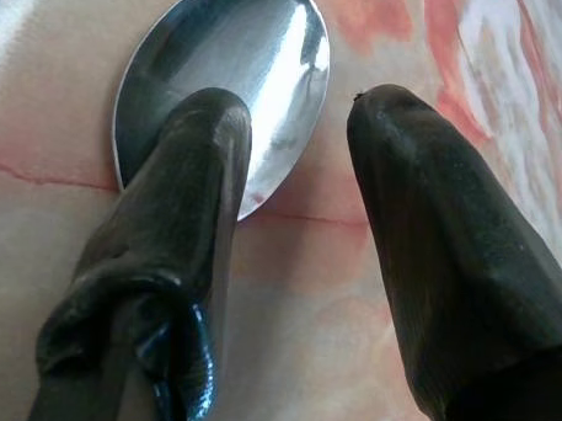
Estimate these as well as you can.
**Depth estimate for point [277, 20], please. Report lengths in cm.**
12.8 centimeters

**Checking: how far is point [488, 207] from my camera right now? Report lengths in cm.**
6.2 centimeters

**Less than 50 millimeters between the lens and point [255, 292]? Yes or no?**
No

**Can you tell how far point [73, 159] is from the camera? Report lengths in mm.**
86 millimeters

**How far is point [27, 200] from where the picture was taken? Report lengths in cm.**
8.1 centimeters

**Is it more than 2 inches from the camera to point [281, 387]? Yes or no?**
Yes

